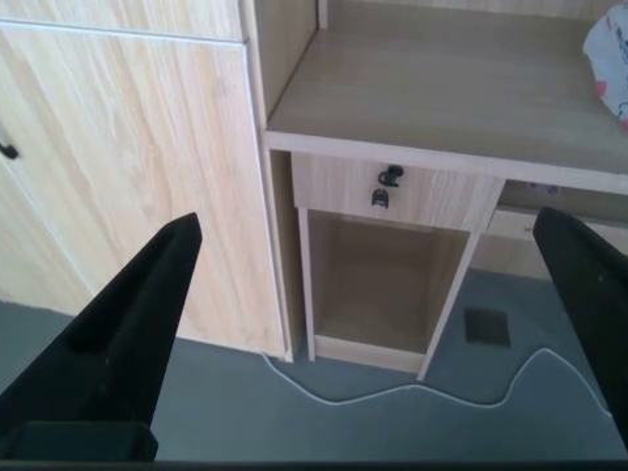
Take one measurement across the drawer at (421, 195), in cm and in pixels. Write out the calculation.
Real span ≈ 28.3 cm
Edges: (293, 180), (494, 205)
Span in the image = sqrt((494 - 293)^2 + (205 - 180)^2) = 203 px
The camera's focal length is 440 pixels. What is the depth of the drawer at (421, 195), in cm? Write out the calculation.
Depth = focal length * real span / span in the image = 440 * 28.3 / 203 = 61.3 cm
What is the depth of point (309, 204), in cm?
65.7
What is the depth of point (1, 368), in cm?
103.1
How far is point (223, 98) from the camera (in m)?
0.535
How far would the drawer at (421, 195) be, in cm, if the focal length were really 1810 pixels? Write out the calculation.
Depth = focal length * real span / span in the image = 1810 * 28.3 / 203 = 252.3 cm
